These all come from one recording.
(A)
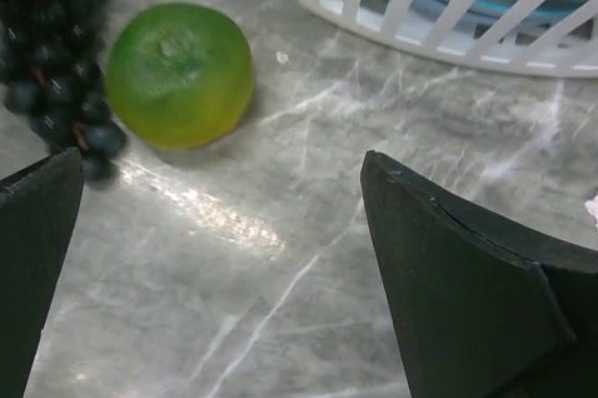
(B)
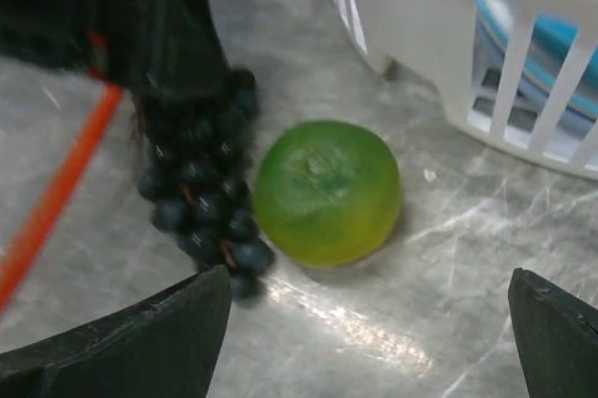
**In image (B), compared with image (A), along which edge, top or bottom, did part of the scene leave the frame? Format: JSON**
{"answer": "bottom"}

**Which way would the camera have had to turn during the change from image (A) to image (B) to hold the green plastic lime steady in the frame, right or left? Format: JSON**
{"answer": "right"}

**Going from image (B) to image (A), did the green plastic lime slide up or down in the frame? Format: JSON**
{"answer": "up"}

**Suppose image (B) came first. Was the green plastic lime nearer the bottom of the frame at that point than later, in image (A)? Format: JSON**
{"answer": "yes"}

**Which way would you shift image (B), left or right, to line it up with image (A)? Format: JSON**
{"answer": "left"}

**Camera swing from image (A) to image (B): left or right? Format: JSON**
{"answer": "left"}

